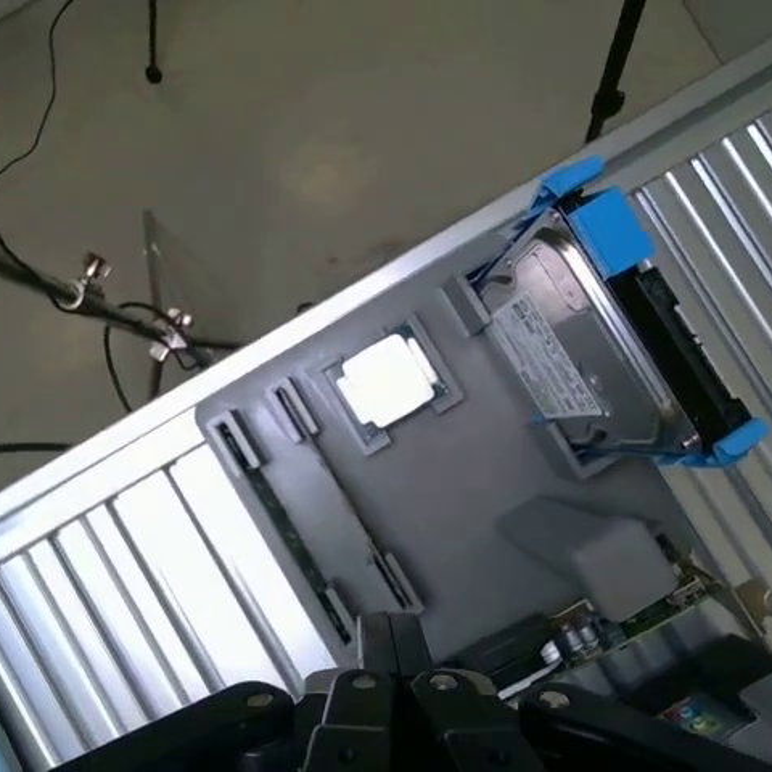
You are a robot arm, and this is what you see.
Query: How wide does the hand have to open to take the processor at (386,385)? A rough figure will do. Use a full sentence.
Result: To grasp the processor at (386,385), the gripper must open about 4cm.
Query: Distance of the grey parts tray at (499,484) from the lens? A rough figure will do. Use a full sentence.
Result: The distance between the lens and the grey parts tray at (499,484) is 35cm.
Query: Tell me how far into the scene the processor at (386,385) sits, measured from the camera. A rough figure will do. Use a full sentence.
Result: The estimated depth of the processor at (386,385) from the camera is 35cm.
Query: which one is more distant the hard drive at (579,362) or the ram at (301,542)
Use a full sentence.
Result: Seen from the camera, of the hard drive at (579,362) and the ram at (301,542) the further one is the ram.
